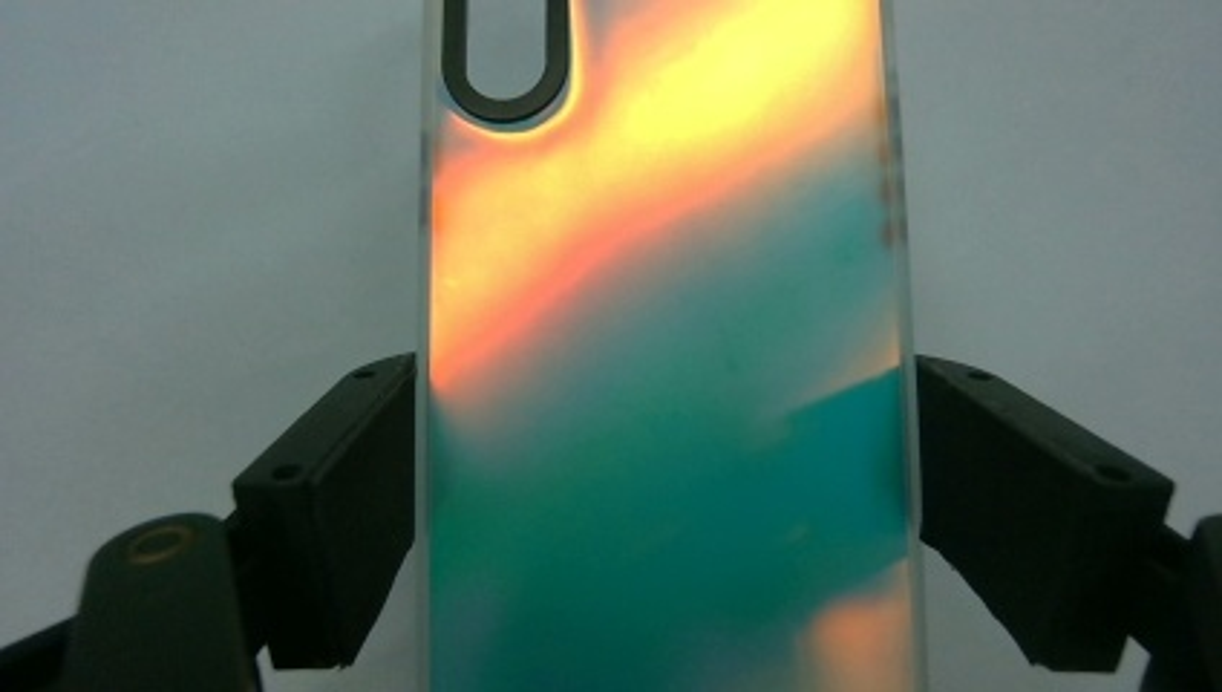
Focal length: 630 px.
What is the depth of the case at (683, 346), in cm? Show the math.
Physical size ≈ 6.3 cm
Endpoints: (425, 346), (909, 346)
Size in the image = 909 - 425 = 484 px
Distance = focal length · physical size / size in the image = 630 · 6.3 / 484 = 8.2 cm
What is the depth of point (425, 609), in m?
0.077
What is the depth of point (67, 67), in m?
0.138
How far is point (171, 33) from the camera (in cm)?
14.1
